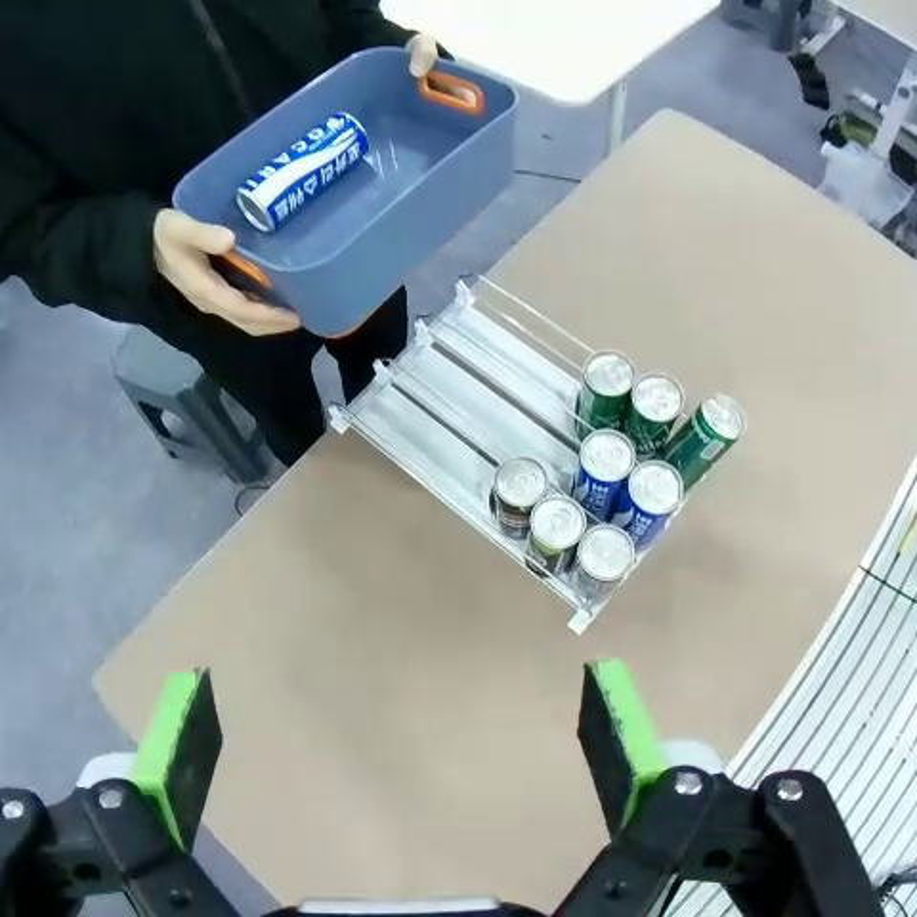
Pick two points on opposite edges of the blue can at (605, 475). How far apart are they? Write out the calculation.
True size ≈ 4.4 cm
Opposite edges: (579, 462), (622, 483)
Size in the image = √((622 - 579)² + (483 - 462)²) = 48 px
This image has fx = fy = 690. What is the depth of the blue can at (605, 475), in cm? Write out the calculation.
Depth = focal length · true size / size in the image = 690 · 4.4 / 48 = 63.3 cm
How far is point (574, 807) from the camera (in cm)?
63.0
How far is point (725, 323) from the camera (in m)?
0.81
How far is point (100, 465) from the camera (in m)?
1.88
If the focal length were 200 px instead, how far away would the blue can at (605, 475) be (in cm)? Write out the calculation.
Depth = focal length · true size / size in the image = 200 · 4.4 / 48 = 18.3 cm
